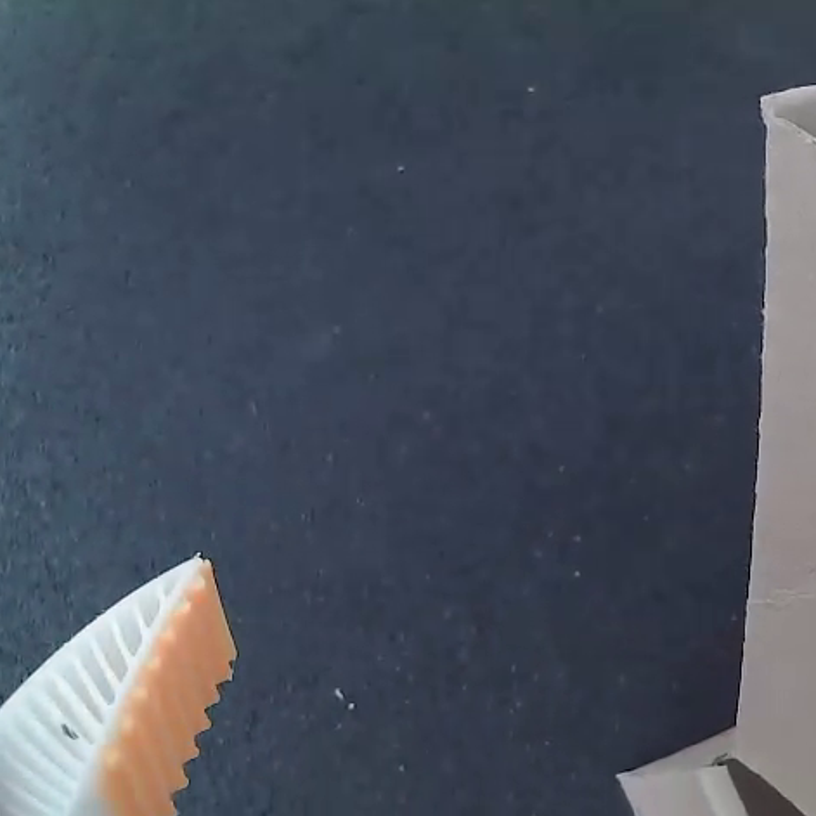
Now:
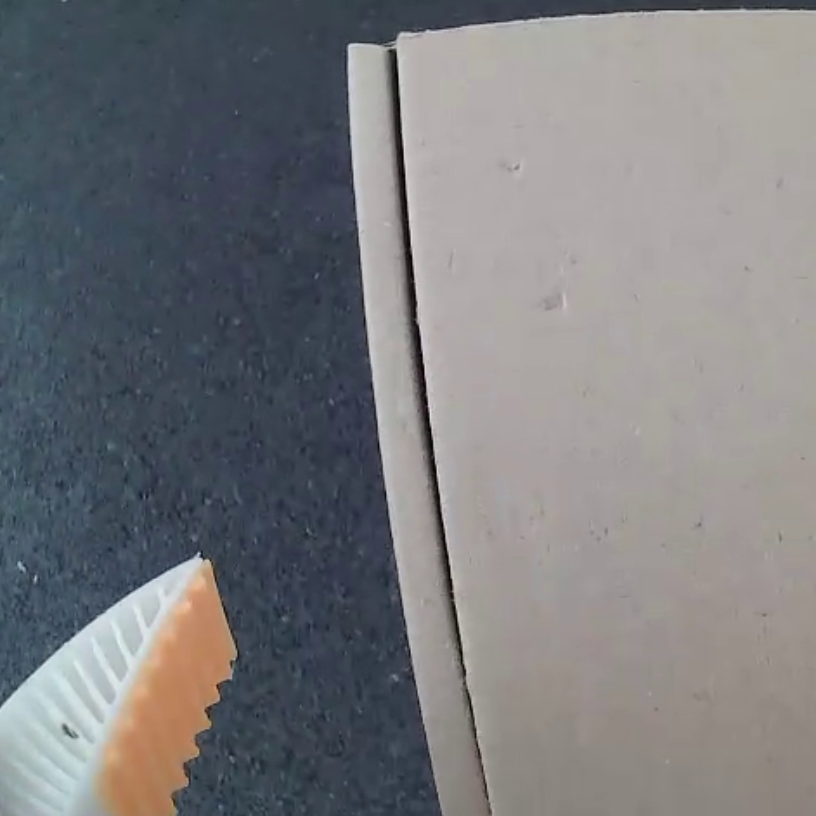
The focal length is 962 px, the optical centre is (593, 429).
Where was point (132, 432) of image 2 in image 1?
[470, 606]
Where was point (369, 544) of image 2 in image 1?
[661, 731]
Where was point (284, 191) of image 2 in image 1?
[621, 439]
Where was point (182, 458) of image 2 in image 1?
[516, 638]
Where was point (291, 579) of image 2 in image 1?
[596, 747]
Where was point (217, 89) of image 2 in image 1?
[562, 324]
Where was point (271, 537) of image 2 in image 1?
[584, 713]
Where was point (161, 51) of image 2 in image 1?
[507, 265]
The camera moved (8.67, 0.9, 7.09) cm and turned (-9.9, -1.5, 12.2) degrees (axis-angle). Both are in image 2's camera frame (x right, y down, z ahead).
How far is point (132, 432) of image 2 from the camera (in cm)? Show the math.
Match in image 1: (470, 606)
Lens distortion: too large to triangulate
Depth ≈ 20.0 cm
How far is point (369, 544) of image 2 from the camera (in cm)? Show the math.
Match in image 1: (661, 731)
Lens distortion: too large to triangulate
Depth ≈ 19.9 cm
